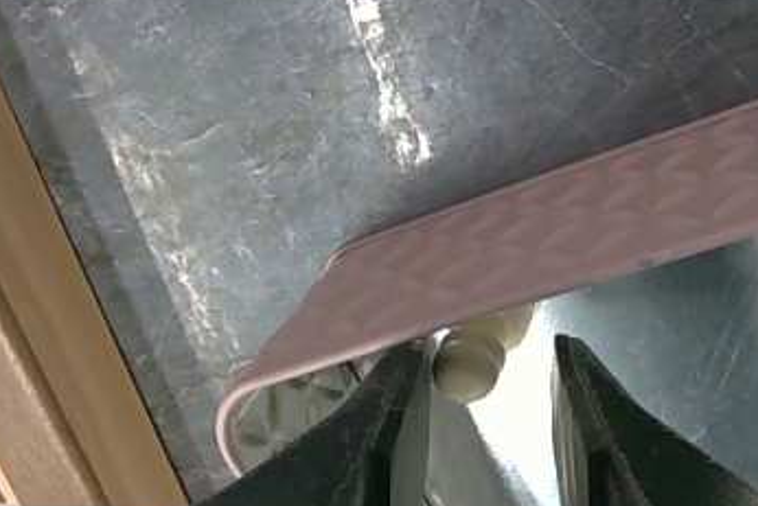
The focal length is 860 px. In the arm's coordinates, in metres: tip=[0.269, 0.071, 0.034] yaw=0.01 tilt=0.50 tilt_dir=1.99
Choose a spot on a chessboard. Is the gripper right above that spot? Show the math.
Chessboard: pixel (5, 404)
Where the gripper would land: (487, 355)
Error right in the picture ≈ -0.104 m
Error up in the picture ≈ -0.023 m
Picture right, in the arm's axes = (cos(yaw), sin(yaw)) = (cos(0.01), sin(0.01)) = (1.000, 0.010)
Picture up, in the arm's axes = (-sin(yaw), cos(yaw)) = (-0.010, 1.000)
Move = error right · picture right + error up · picture up = -0.104 · (1.000, 0.010) + (-0.023) · (-0.010, 1.000) = (-0.104, -0.024) m
New position = tip + move = (0.269, 0.071) + (-0.104, -0.024) = (0.165, 0.047) m
Length of the move = √((-0.104)² + (-0.024)²) = 0.107 m
Lined up (within 0.02 m)? 0.107 ≥ 0.02, so no
